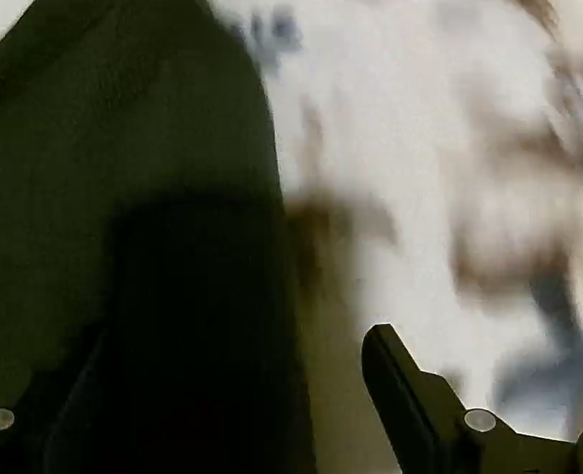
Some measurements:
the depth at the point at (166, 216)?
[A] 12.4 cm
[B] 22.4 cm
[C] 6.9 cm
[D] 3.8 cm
[A]

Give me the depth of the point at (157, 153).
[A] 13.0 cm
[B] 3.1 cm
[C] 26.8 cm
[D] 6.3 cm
[A]

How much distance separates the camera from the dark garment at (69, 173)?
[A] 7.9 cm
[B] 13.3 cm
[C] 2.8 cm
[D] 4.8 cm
[B]

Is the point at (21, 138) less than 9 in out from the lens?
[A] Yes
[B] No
[A]

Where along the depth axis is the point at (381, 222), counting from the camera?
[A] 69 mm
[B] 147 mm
[B]

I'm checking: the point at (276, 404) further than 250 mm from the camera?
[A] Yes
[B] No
[B]

